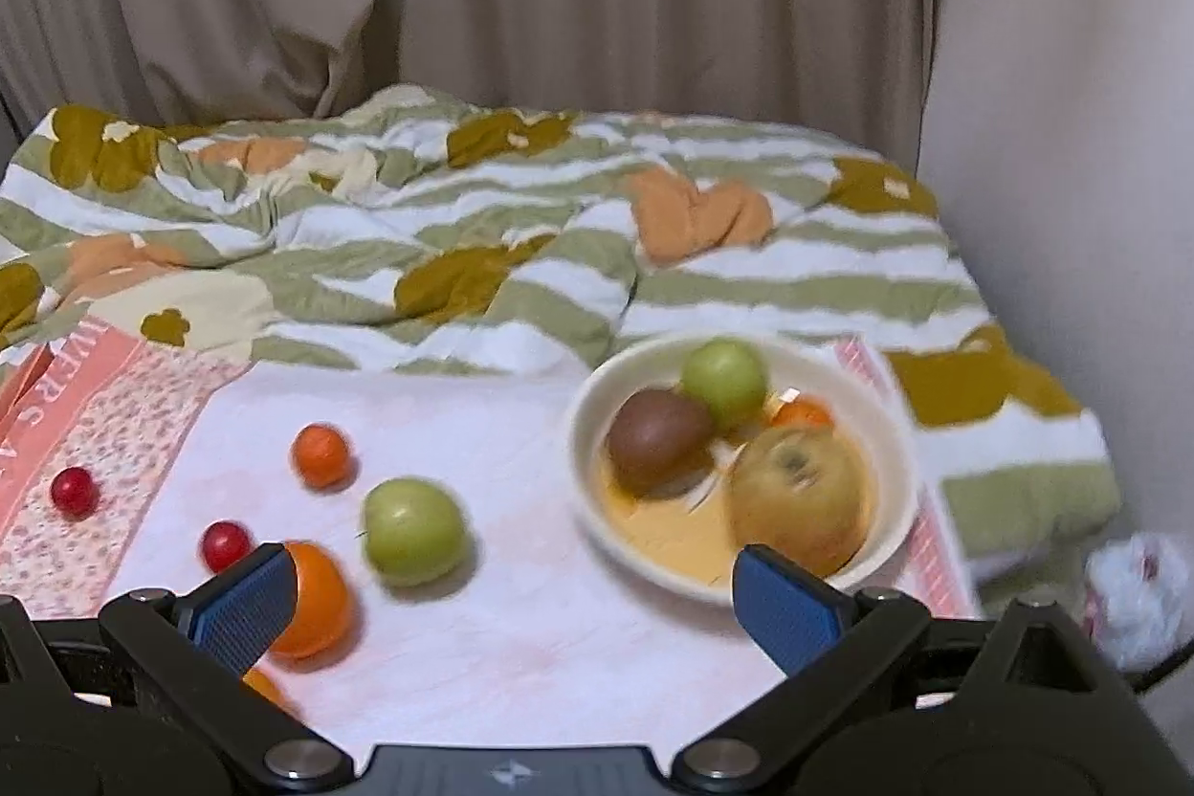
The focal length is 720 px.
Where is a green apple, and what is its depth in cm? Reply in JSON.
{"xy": [416, 529], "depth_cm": 33.6}
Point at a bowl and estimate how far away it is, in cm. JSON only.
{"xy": [896, 454], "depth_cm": 36.4}
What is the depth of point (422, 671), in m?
0.32
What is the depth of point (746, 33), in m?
1.29
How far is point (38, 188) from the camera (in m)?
1.04
